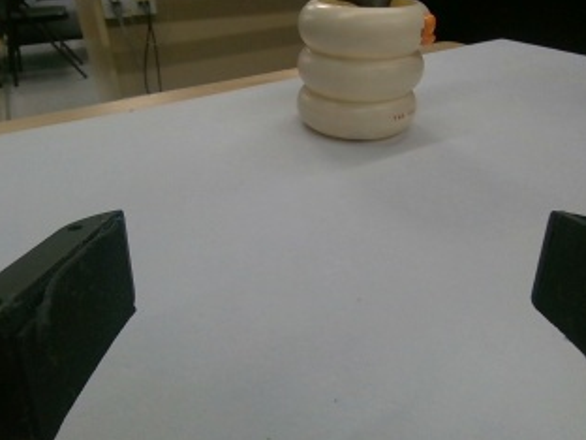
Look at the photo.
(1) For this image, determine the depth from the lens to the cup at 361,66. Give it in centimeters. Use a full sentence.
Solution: The estimated depth of the cup at 361,66 from the camera is 30.0 cm.
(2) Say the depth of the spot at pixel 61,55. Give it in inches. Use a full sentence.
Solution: Seen from the camera, the spot at pixel 61,55 lies at a depth of 117.4 in.
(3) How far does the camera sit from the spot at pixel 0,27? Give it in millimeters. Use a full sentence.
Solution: The distance from the camera to the spot at pixel 0,27 is 2858 mm.
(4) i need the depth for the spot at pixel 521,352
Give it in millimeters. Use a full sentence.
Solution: In camera coordinates, the spot at pixel 521,352 has a depth of 171 mm.
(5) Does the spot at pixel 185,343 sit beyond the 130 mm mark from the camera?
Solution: yes
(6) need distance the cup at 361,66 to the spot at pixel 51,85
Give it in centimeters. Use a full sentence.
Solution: The distance separating the cup at 361,66 and the spot at pixel 51,85 is roughly 306.6 cm.
